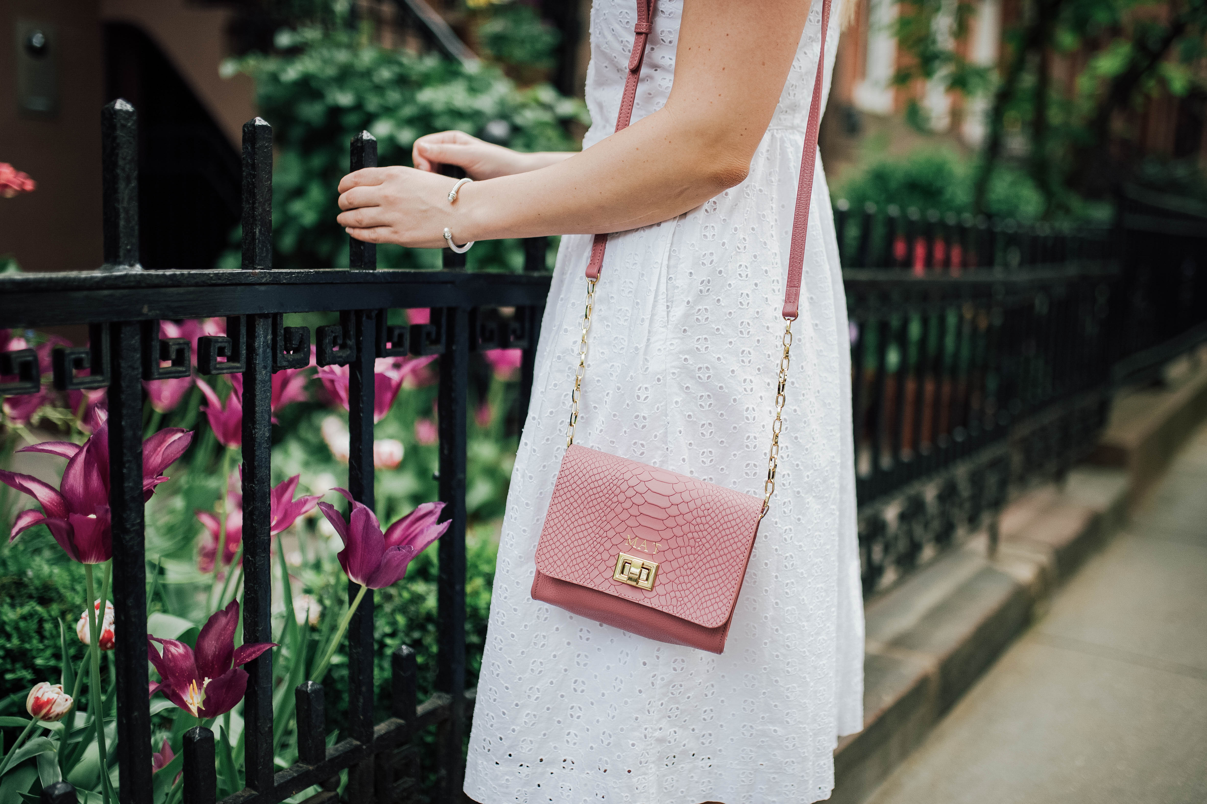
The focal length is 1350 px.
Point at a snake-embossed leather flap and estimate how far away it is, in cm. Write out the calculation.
Position in the image: (649, 531)
Edges: (550, 502), (744, 563)
Size in pixels = √((744 − 550)² + (563 − 502)²) = 203 px
Physical size ≈ 17.8 cm
Depth = focal length × physical size ÷ size in pixels = 1350 × 17.8 ÷ 203 = 118.4 cm
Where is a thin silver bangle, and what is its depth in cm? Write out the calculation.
Position in the image: (450, 231)
Edges: (455, 252), (458, 181)
Size in pixels = √((458 − 455)² + (252 − 181)²) = 71 px
Physical size ≈ 6.4 cm
Depth = focal length × physical size ÷ size in pixels = 1350 × 6.4 ÷ 71 = 121.7 cm
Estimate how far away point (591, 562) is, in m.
1.189
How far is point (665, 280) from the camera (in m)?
1.232
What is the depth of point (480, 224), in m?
1.201
